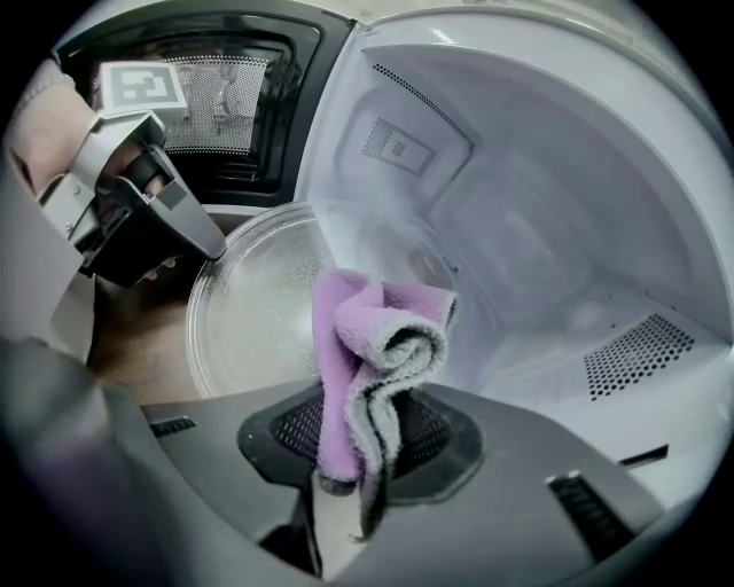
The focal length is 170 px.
The Euclidean distance from the point at x=257, y=150 to the plate at x=258, y=310 measures 183 millimeters.
The point at x=365, y=195 appears at a camera distance of 252 millimeters.
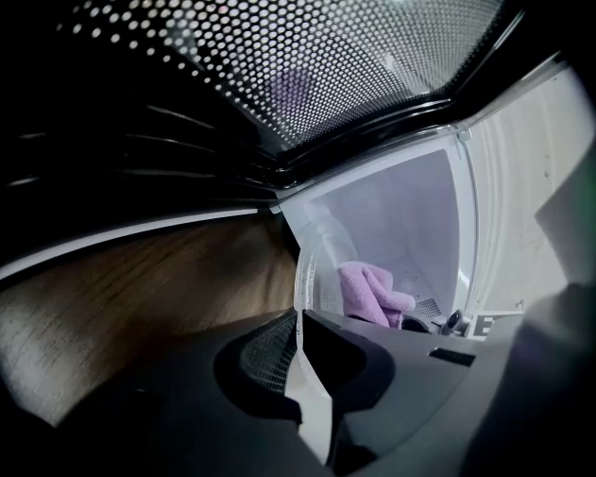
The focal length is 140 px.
The Euclidean distance from the point at x=355, y=266 to the point at x=424, y=236 measures 284 millimeters.
The point at x=414, y=225 appears at a camera distance of 312 millimeters.
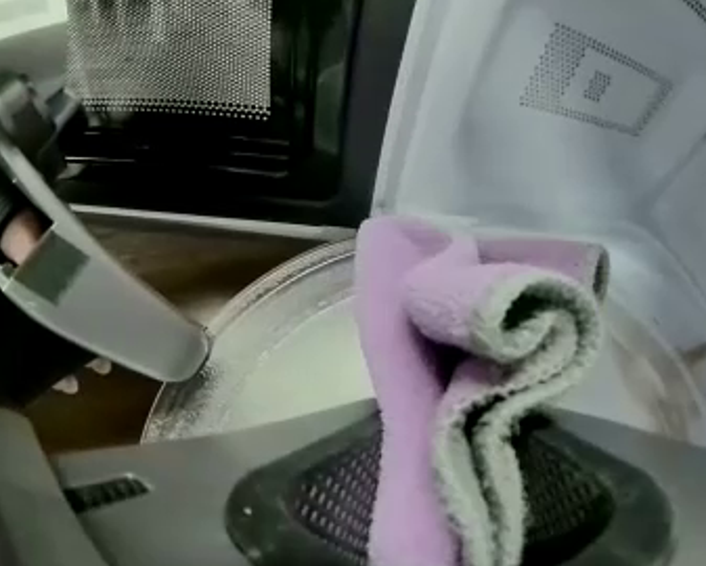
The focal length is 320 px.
The Euclidean distance from the point at x=231, y=307 to the point at x=686, y=126 measures 344 millimeters.
The point at x=191, y=101 appears at a camera distance of 161 millimeters.
